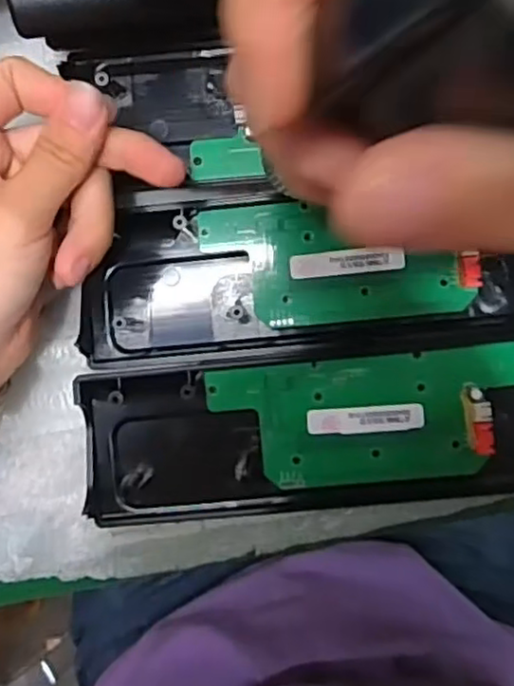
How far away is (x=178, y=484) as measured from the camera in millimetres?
304

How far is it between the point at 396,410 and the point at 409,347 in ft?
0.089

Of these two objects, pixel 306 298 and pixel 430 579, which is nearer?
pixel 306 298

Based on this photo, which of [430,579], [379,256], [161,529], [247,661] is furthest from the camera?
[430,579]

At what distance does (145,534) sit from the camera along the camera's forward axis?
31.4 cm

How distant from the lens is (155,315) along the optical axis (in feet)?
0.983

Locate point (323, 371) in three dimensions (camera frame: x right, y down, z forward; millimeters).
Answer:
(29, 11, 290)

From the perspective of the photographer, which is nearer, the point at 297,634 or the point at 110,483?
the point at 110,483

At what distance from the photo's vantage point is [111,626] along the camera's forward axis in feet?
1.636

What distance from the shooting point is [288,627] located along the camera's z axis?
411 millimetres

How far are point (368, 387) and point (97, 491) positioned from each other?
12.6 centimetres

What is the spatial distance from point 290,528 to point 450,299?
12.5cm

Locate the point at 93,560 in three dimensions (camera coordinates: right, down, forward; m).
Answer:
(-0.074, 0.096, 0.314)

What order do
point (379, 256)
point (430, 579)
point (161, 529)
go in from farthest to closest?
1. point (430, 579)
2. point (161, 529)
3. point (379, 256)

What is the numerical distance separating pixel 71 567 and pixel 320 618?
0.172 metres

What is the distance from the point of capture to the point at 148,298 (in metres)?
0.300

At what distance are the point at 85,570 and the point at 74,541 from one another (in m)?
0.016

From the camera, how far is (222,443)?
0.304 m

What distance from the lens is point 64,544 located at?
31.1cm

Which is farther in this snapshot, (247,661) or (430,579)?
(430,579)

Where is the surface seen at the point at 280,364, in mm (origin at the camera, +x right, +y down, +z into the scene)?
(10, 9, 292)

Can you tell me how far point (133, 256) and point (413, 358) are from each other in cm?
13.1

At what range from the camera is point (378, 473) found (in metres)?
0.295
